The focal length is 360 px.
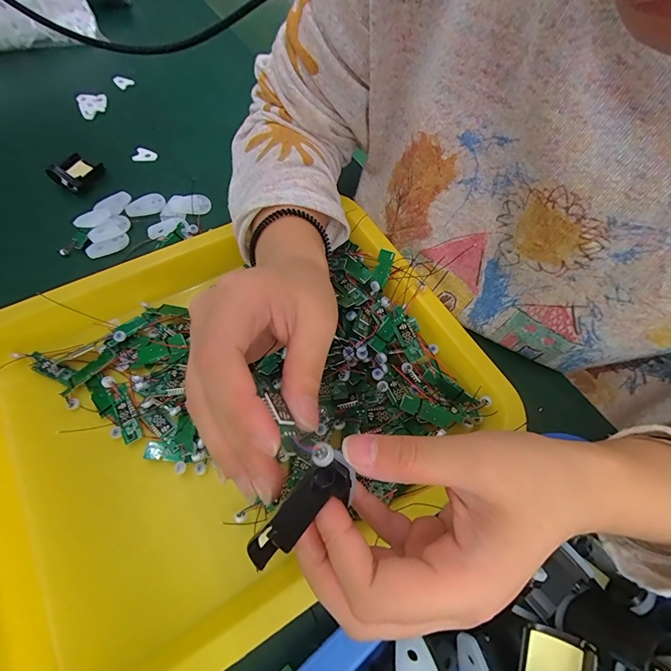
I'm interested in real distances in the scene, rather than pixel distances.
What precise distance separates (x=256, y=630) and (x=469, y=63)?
30.9cm

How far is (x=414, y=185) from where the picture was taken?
0.251 metres

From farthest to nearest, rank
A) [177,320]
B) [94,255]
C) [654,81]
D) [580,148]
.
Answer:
[94,255] → [177,320] → [580,148] → [654,81]

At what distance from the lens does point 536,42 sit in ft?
0.522

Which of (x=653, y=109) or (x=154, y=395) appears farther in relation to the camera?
(x=154, y=395)

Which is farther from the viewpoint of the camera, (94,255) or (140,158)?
(140,158)

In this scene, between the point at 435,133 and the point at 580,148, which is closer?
the point at 580,148

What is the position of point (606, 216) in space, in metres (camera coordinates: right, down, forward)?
(0.133, -0.058, 0.176)

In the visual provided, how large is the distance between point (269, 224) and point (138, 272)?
12.3 centimetres

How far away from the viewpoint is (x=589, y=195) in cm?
17.5

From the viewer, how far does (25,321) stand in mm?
255

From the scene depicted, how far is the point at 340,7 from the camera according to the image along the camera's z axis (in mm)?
211

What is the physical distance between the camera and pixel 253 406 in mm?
123

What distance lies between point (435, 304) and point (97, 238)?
298 millimetres

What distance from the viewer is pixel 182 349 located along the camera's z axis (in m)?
0.264

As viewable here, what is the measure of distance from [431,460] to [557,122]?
165 mm

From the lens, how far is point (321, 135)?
11.15 inches

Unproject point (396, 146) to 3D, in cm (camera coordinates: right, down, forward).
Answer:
(4.7, -14.4, 27.4)

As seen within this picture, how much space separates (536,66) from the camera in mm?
164

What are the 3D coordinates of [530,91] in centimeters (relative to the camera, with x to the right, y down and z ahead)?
(9.3, -11.6, 17.2)

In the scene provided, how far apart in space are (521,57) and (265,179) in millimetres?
162

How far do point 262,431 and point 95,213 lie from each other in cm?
31.4

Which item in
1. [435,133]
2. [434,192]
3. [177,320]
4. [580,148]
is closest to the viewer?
[580,148]
